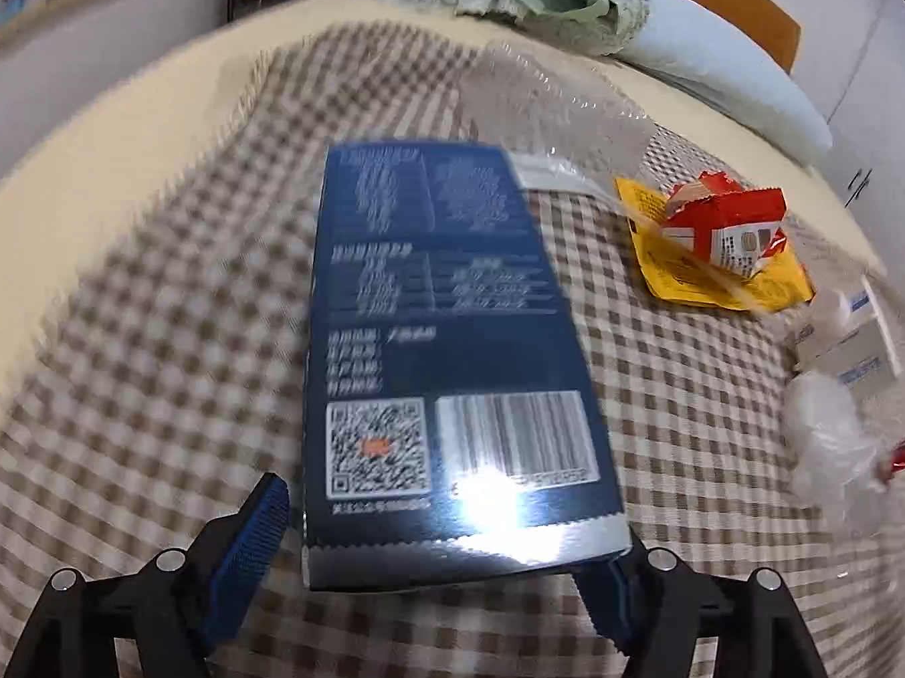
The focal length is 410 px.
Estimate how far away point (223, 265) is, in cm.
15.7
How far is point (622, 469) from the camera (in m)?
0.135
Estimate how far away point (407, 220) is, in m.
0.114
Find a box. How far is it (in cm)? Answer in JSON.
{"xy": [455, 454], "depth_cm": 8.0}
